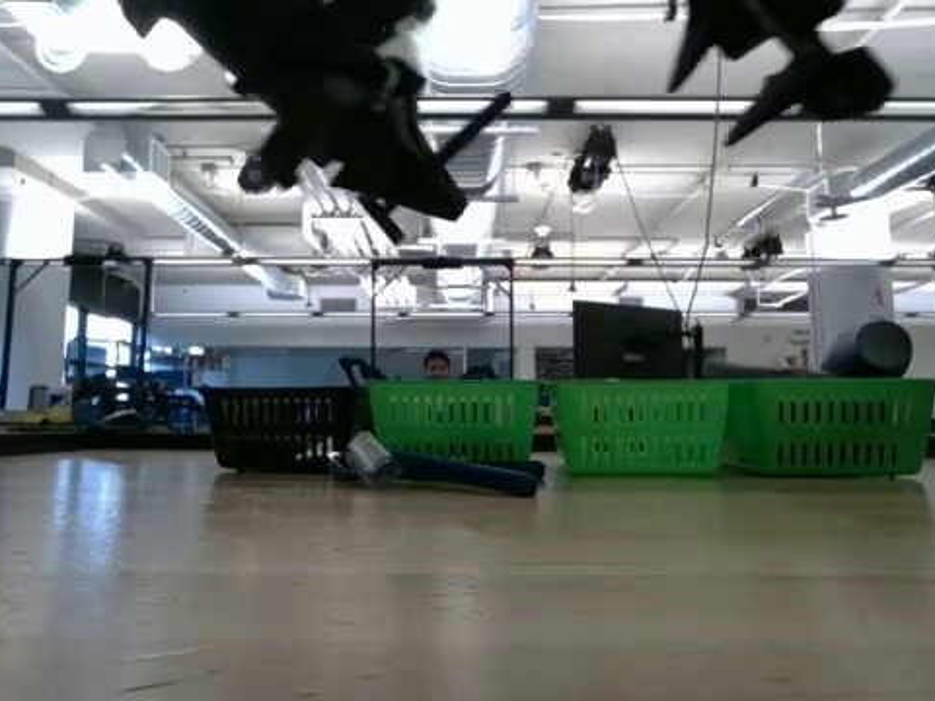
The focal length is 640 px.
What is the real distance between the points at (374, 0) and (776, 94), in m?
0.28
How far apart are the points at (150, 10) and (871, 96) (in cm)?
45.3
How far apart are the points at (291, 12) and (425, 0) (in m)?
0.07
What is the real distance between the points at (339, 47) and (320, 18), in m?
0.02
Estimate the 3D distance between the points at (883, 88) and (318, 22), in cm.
36.9
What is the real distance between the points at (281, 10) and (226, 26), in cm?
3.1
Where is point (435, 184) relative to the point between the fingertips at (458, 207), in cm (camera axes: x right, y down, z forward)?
-1.4, -1.0, -1.7
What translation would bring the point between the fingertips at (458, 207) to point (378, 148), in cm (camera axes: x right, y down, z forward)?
-4.6, -2.8, -2.5
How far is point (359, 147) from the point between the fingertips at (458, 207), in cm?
7.4
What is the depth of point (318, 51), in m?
0.34
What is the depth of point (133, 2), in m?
0.34
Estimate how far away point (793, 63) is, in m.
0.44
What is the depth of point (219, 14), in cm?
33.6
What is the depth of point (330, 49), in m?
0.33
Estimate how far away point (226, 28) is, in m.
0.34
